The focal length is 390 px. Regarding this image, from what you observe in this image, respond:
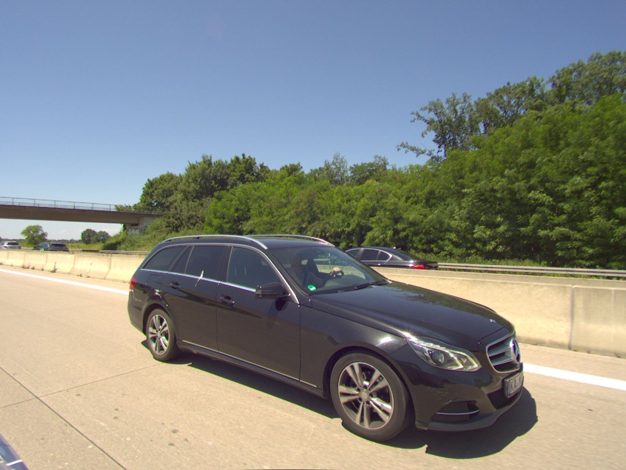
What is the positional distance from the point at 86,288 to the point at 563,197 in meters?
26.6

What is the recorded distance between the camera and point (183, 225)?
57.2 metres

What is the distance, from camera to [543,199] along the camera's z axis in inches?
971

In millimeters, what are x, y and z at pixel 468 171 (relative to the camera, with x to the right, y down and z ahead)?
(11083, -4440, 28555)

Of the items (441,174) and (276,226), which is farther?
(276,226)

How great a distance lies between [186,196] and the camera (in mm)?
61074

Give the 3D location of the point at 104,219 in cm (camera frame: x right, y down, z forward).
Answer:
(-3329, -242, 6052)

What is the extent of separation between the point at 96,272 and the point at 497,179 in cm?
2349

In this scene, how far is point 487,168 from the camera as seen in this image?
2747cm

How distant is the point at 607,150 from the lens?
2203 centimetres

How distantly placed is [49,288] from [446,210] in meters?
26.8

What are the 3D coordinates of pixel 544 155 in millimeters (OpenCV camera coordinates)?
(14554, -4872, 25432)

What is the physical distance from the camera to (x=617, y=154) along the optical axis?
22448 millimetres

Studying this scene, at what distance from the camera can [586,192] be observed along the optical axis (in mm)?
23336

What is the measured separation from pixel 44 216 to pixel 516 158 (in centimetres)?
6039

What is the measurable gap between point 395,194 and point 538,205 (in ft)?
34.0

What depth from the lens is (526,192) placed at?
83.0ft

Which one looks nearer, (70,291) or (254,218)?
(70,291)

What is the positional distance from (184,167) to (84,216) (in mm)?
16964

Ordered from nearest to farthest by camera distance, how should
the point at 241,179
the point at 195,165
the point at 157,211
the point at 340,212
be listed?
the point at 340,212, the point at 195,165, the point at 241,179, the point at 157,211

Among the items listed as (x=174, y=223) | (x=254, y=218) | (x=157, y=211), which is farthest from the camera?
(x=157, y=211)

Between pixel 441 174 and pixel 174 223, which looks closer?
pixel 441 174

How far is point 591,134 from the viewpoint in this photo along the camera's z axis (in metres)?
23.9
